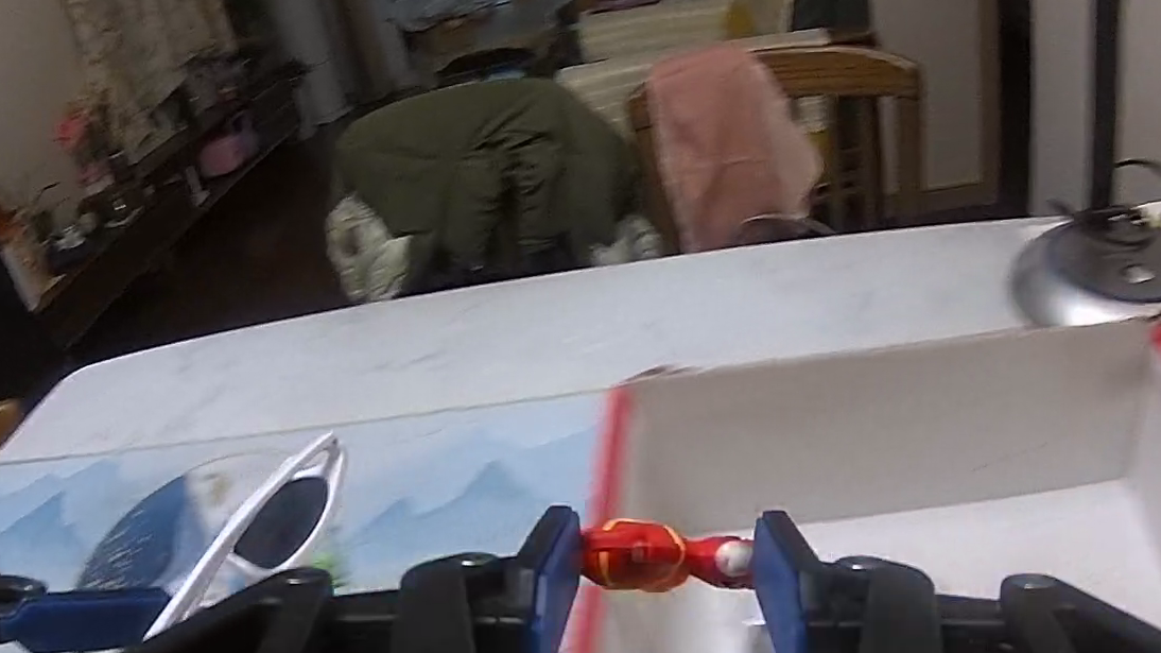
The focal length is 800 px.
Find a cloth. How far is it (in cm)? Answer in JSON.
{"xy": [737, 161], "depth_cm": 119.6}
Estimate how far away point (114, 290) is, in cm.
258.6
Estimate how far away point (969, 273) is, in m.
0.616
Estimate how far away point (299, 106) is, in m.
4.281
